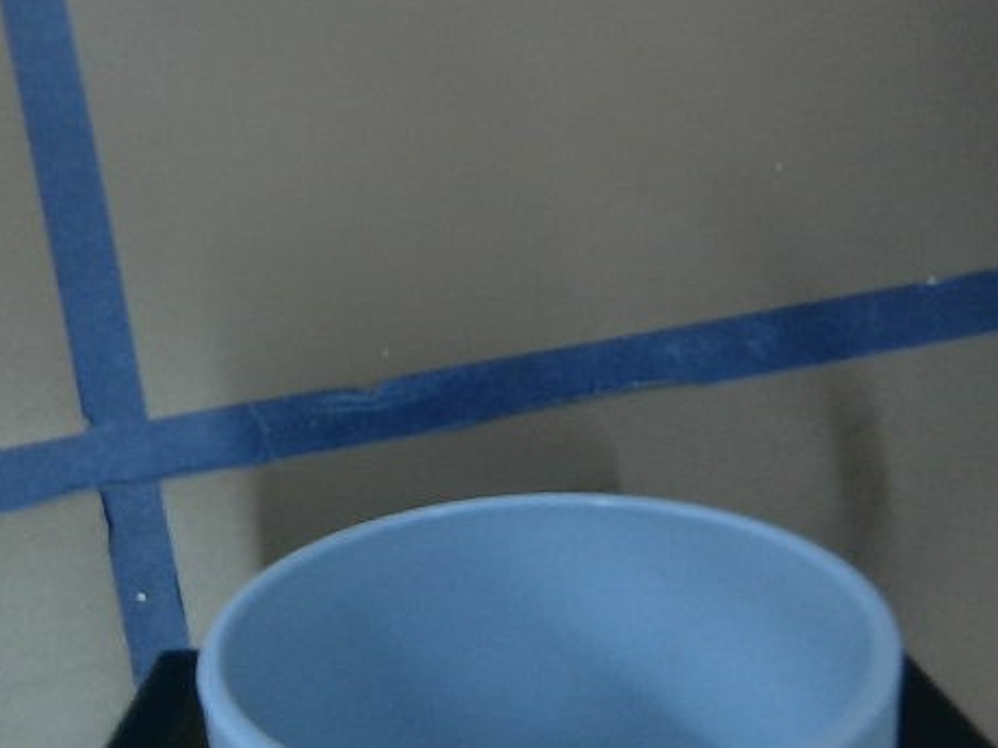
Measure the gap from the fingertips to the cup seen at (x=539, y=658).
That's about 1.7 centimetres.

